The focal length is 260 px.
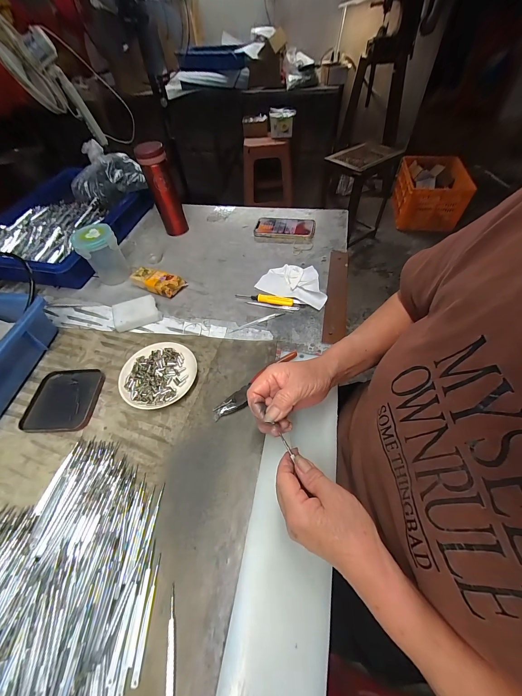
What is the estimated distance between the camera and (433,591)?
0.191 meters

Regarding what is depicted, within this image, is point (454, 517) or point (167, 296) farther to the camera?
point (167, 296)

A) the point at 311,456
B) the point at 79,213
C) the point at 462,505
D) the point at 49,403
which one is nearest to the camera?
the point at 462,505

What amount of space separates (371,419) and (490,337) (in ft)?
0.445

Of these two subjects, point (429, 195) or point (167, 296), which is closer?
point (167, 296)

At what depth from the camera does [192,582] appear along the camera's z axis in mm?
274

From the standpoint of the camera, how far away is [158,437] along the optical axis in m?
0.370

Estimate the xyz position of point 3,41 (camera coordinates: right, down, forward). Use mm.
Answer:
(-1043, -1245, 1051)

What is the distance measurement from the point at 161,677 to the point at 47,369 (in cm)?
43.8

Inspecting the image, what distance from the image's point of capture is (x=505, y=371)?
0.170m

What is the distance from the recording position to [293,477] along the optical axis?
9.86 inches

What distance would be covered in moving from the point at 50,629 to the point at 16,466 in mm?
207

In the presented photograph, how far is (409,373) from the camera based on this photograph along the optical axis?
24.4 cm

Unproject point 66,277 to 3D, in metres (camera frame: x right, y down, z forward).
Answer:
(-0.402, -0.146, 0.536)

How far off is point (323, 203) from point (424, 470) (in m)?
2.184

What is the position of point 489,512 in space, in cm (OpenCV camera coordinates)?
(14.7, 10.6, 16.7)

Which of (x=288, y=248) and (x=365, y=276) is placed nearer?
(x=288, y=248)

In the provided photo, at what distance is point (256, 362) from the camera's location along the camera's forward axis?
0.428m

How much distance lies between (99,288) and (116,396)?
0.282 m

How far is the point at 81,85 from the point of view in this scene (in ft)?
4.608

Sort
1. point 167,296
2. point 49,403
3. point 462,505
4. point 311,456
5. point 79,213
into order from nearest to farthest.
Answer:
point 462,505, point 311,456, point 49,403, point 167,296, point 79,213

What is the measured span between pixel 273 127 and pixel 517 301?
1.643 meters

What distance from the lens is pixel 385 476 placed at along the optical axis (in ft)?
0.823
